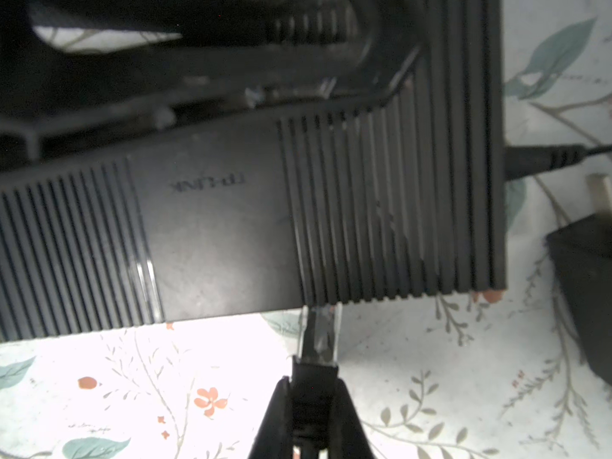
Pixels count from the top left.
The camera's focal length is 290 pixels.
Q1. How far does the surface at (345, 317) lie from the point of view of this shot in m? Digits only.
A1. 0.103

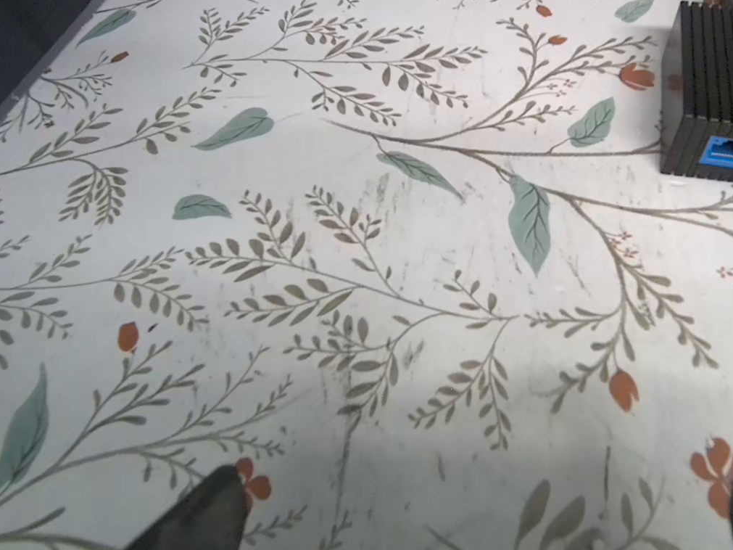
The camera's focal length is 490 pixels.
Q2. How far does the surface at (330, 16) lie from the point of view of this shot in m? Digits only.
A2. 0.253

